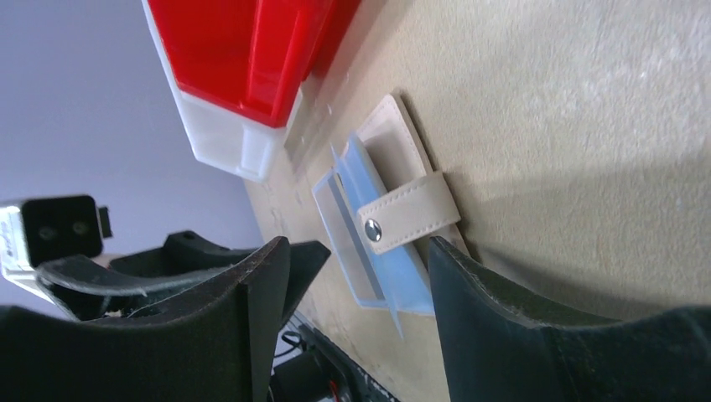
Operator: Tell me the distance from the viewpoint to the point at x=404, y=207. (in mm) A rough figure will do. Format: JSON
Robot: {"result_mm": 143}
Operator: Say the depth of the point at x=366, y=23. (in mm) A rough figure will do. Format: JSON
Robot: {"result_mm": 166}
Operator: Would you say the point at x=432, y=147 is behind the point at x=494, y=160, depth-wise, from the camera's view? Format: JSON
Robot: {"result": true}
